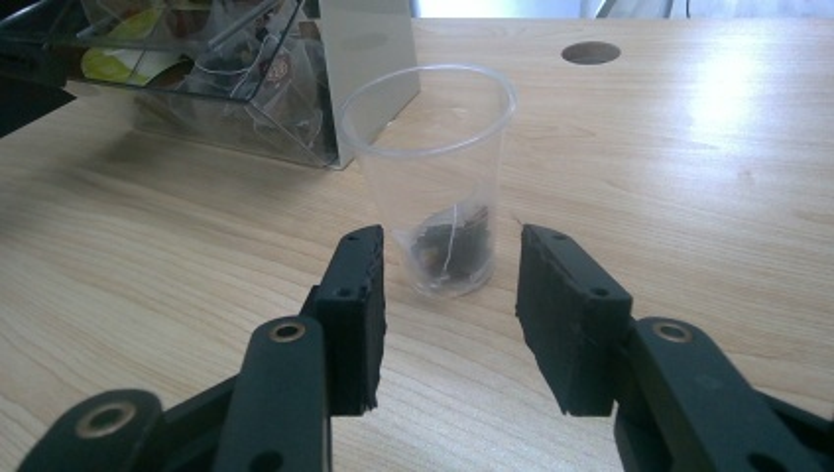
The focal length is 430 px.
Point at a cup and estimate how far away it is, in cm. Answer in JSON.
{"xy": [435, 118], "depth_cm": 20.6}
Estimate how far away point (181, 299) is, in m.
0.24
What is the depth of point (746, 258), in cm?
20.2
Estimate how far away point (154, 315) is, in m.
0.23
